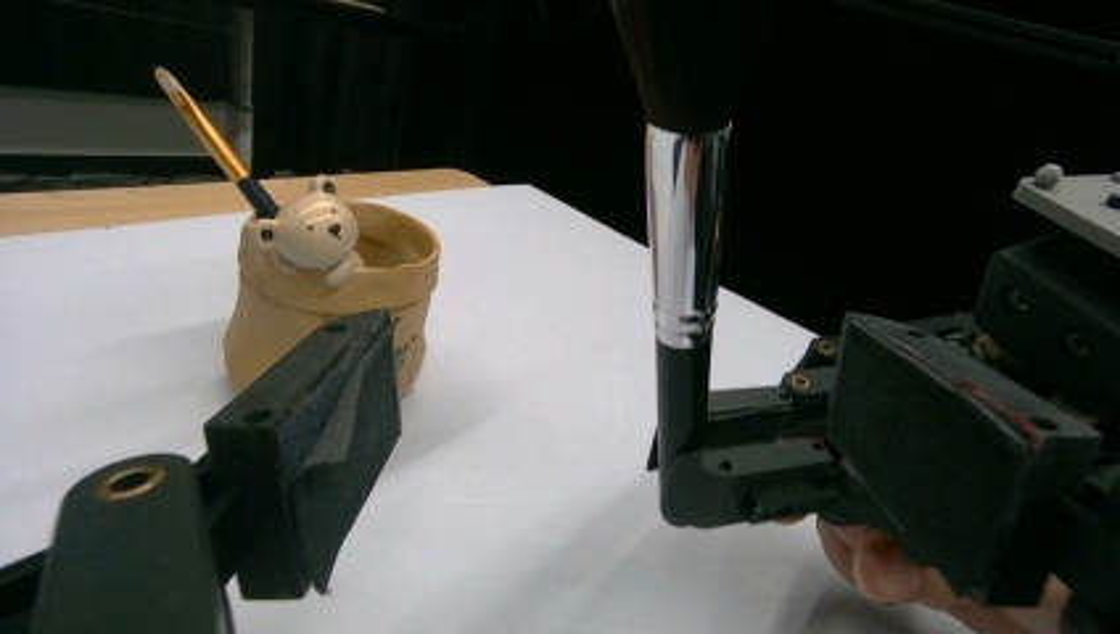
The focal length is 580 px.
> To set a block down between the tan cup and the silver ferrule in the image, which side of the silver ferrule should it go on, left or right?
left
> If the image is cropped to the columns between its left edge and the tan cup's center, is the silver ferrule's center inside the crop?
no
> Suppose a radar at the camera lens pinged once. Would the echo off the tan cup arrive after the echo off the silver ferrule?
yes
